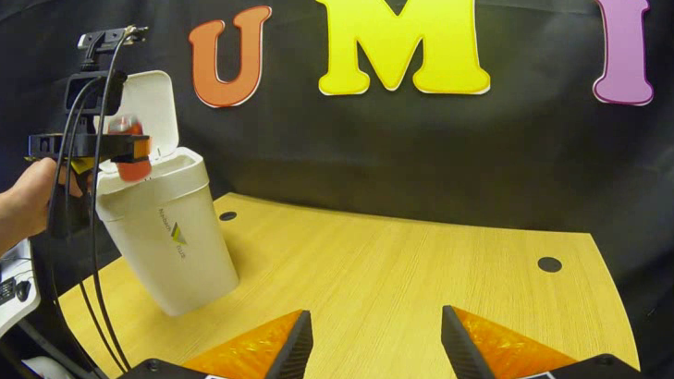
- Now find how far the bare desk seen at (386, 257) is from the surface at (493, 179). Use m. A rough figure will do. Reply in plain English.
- In the real scene, the surface at (493, 179) and the bare desk seen at (386, 257) are separated by 0.29m, point to point.
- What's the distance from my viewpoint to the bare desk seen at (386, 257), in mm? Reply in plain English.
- The bare desk seen at (386, 257) is at a depth of 582mm.
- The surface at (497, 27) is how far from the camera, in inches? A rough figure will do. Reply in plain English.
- In camera coordinates, the surface at (497, 27) has a depth of 16in.
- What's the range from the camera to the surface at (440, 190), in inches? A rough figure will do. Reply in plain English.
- The surface at (440, 190) is at a depth of 24in.
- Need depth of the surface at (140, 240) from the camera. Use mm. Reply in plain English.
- The surface at (140, 240) appears at a camera distance of 357mm.
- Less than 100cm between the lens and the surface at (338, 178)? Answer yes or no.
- yes
